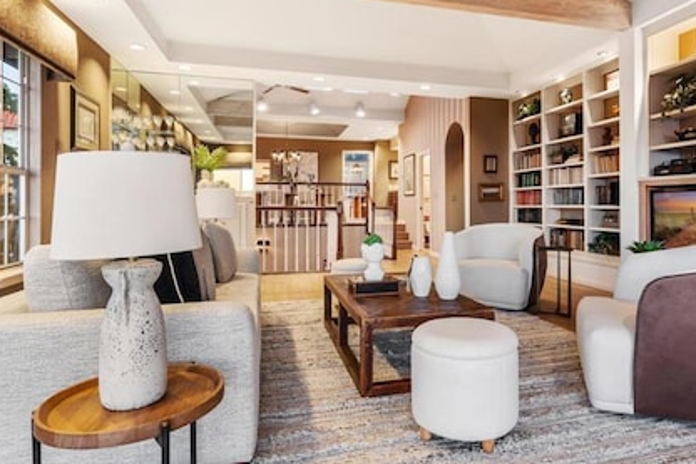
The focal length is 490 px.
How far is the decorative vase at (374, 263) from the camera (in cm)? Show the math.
Edge pixels: (372, 242), (374, 281)
True size: about 25.2 cm
Size in pixels = sqrt((374 - 372)^2 + (281 - 242)^2) = 39 px
Depth = focal length * true size / size in pixels = 490 * 25.2 / 39 = 316.6 cm
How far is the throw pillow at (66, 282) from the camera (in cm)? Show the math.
Edge pixels: (23, 287), (109, 288)
True size: about 30.0 cm
Size in pixels = sqrt((109 - 23)^2 + (288 - 287)^2) = 86 px
Depth = focal length * true size / size in pixels = 490 * 30.0 / 86 = 170.9 cm
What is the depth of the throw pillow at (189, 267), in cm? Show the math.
Edge pixels: (202, 230), (202, 301)
True size: about 30.0 cm
Size in pixels = 301 - 230 = 71 px
Depth = focal length * true size / size in pixels = 490 * 30.0 / 71 = 207.0 cm
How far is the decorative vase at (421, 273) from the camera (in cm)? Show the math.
Edge pixels: (420, 254), (420, 298)
True size: about 26.0 cm
Size in pixels = 298 - 254 = 44 px
Depth = focal length * true size / size in pixels = 490 * 26.0 / 44 = 289.5 cm
